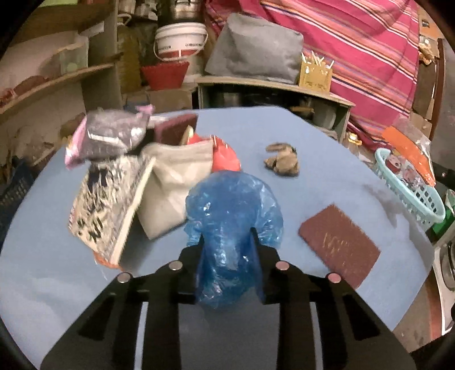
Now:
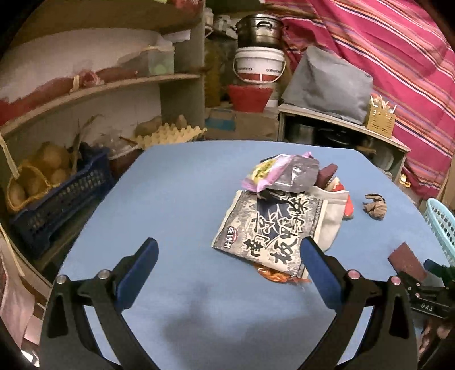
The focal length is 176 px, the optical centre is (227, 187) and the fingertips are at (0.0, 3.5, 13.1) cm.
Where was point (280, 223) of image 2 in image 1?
[99, 195]
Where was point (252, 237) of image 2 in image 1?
[81, 215]
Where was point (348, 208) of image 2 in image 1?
[229, 167]
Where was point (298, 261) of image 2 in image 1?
[106, 240]
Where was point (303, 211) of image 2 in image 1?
[120, 177]
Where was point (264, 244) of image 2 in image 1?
[87, 222]
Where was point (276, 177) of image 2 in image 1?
[80, 143]
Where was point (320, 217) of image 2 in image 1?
[141, 181]
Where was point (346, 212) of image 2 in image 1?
[225, 172]
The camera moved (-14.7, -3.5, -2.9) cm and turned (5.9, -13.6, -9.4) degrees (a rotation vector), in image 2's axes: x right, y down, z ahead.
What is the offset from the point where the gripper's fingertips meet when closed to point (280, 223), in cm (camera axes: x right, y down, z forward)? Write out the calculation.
Same point in image 1: (99, 195)
Lens distortion: too large to triangulate
Estimated depth ≈ 18.7 cm
Right of the camera ≈ 5.9 cm
Down from the camera ≈ 4.0 cm
Offset = (right, down, depth) - fingertips = (5.9, 4.0, 18.7) - (0.0, 3.5, 13.1) = (5.9, 0.5, 5.6) cm
If I closed now, would that point be between the fingertips? no
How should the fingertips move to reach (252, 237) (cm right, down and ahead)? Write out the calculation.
Same point in image 1: (81, 215)
Lens distortion: too large to triangulate
Estimated depth ≈ 19.2 cm
Right of the camera ≈ 2.8 cm
Down from the camera ≈ 5.7 cm
Offset = (right, down, depth) - fingertips = (2.8, 5.7, 19.2) - (0.0, 3.5, 13.1) = (2.8, 2.2, 6.1) cm
If I closed now, would that point be between the fingertips? no
